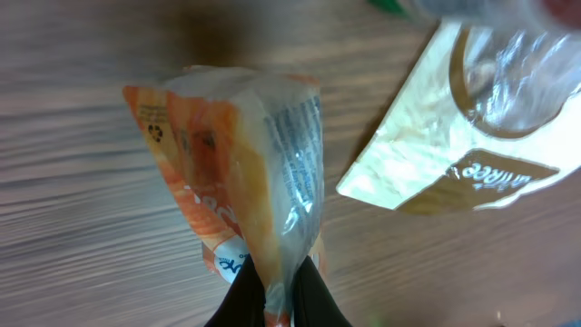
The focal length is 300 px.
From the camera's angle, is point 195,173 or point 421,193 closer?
point 195,173

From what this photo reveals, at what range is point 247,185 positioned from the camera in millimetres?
66

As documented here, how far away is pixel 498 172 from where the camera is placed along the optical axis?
0.679 feet

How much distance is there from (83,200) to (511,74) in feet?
0.800

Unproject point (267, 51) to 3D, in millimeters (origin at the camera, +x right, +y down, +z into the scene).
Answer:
(-9, -50, 133)

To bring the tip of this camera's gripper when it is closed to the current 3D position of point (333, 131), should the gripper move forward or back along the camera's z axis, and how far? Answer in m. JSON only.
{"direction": "forward", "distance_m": 0.068}

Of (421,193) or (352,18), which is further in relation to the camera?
(421,193)

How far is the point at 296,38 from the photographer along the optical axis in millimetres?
134

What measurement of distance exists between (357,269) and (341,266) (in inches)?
0.60

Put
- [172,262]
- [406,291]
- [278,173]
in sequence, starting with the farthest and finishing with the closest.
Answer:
[406,291] → [172,262] → [278,173]

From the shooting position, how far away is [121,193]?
14.9cm

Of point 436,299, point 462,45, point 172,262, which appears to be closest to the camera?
point 462,45

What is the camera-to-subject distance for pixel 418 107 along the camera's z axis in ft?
0.538

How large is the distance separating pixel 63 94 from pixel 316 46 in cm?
11.1

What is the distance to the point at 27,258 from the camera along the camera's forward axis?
0.153 metres

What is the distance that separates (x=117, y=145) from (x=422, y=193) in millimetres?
183

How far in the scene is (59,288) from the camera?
0.549ft

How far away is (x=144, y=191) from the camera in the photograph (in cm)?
15.1

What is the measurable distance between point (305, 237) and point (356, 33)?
0.105 meters

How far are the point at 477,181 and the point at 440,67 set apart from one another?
0.094 meters

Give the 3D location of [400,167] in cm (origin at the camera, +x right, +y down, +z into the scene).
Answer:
(6.8, 0.3, 17.8)

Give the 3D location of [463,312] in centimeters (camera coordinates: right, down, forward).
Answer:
(19.4, 16.5, 32.2)

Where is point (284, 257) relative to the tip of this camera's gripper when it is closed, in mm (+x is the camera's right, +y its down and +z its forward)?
(-1, -12, -23)

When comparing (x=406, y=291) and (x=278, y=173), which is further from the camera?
(x=406, y=291)

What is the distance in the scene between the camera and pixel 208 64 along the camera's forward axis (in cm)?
12.9

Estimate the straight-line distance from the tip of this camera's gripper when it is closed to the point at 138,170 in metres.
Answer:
0.094

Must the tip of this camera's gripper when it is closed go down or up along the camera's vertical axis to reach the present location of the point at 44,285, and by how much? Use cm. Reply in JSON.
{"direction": "down", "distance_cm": 3.5}
